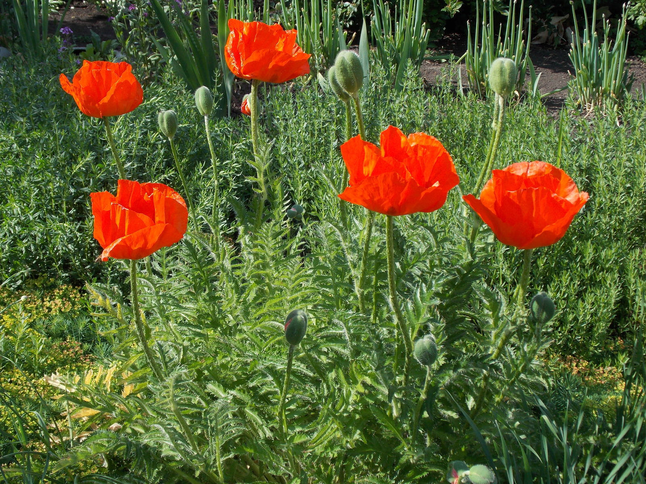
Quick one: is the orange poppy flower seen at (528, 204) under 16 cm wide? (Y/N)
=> Y
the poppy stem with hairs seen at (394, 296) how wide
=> About 0.5 cm across.
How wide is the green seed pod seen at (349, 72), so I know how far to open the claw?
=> Around 2.9 cm, I'd say.
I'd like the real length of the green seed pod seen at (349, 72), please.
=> I make the green seed pod seen at (349, 72) about 4.6 cm.
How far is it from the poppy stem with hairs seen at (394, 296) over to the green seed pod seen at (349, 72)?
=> roughly 23.0 cm
